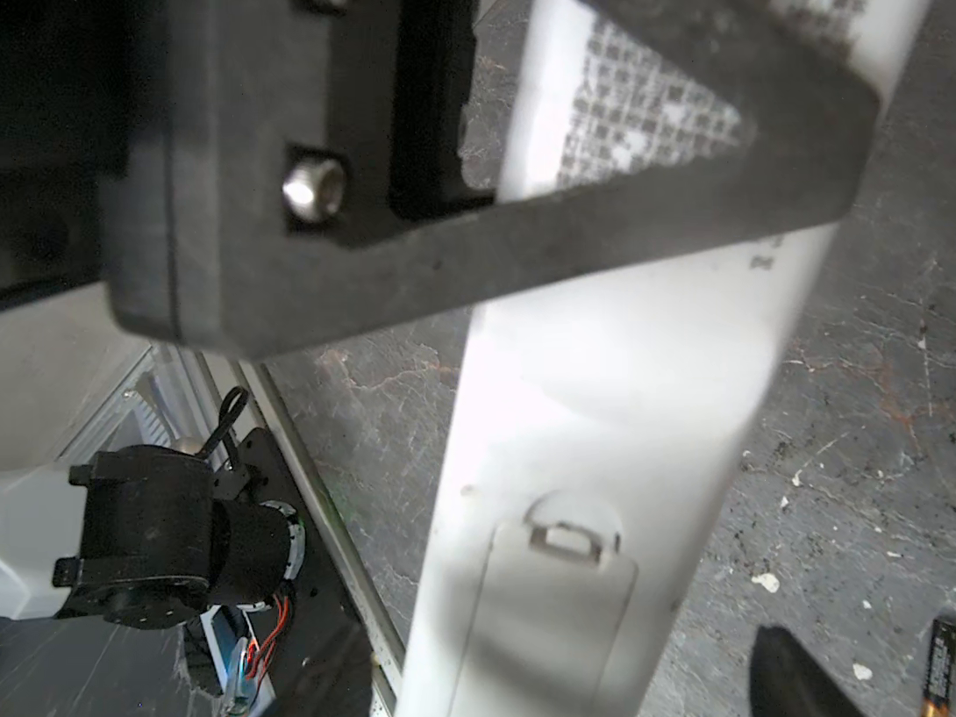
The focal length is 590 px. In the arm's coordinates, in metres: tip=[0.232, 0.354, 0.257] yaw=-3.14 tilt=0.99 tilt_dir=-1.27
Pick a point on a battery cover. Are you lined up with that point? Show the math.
Battery cover: at (541, 655)
Going straight down, the gripper lands at: (577, 649)
Gap right in the image ≈ -0.007 m
Gap up in the image ≈ -0.001 m
Image right, in the arm's axes = (cos(yaw), sin(yaw)) = (cos(-3.14), sin(-3.14)) = (-1.000, -0.002)
Image up, in the arm's axes = (-sin(yaw), cos(yaw)) = (0.002, -1.000)
Move = gap right * image right + gap up * image up = -0.007 * (-1.000, -0.002) + (-0.001) * (0.002, -1.000) = (0.007, 0.001) m
Target = tip + move = (0.232, 0.354) + (0.007, 0.001) = (0.239, 0.355) m
Distance to move = sqrt(0.007^2 + 0.001^2) = 0.007 m
Lined up (within 0.02 m)? 0.007 < 0.02, so yes
